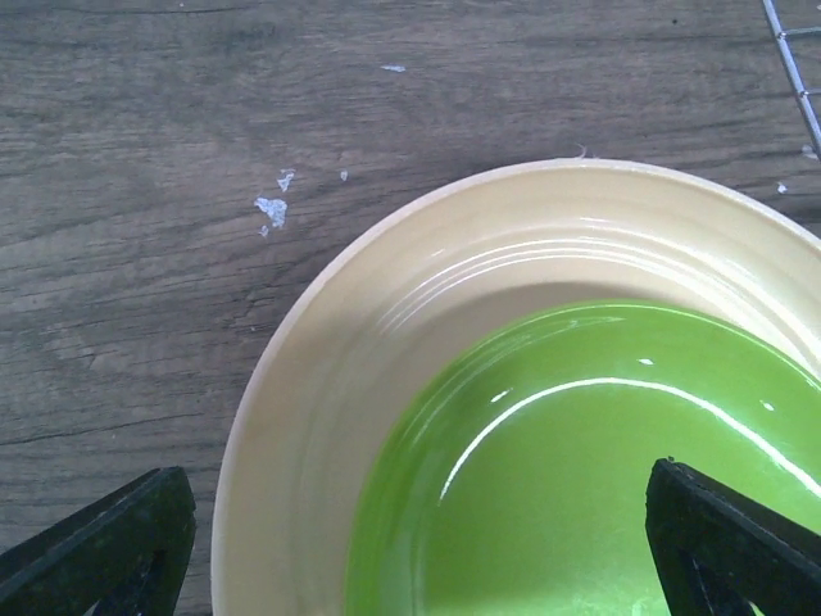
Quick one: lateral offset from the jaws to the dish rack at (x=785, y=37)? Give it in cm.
right by 17.0
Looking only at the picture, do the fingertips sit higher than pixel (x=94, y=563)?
yes
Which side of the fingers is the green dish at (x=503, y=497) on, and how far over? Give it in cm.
right by 2.6
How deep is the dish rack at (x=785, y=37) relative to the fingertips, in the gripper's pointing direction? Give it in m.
0.190
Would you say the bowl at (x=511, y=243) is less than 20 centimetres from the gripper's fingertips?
yes
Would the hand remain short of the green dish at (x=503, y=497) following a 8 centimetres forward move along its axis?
no
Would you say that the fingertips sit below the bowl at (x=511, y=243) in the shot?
yes
